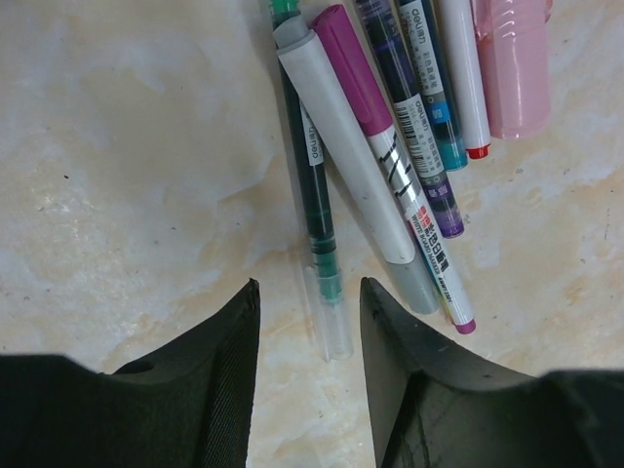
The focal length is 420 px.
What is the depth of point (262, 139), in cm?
14.8
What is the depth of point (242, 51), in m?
0.136
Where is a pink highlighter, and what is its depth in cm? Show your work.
Position in the image: (511, 28)
Opposite edges: (482, 69), (547, 69)
Size in the image = 547 − 482 = 65 px
True size ≈ 2.3 cm
Depth = focal length × true size ÷ size in the image = 420 × 2.3 ÷ 65 = 14.9 cm
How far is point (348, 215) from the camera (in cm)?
16.5
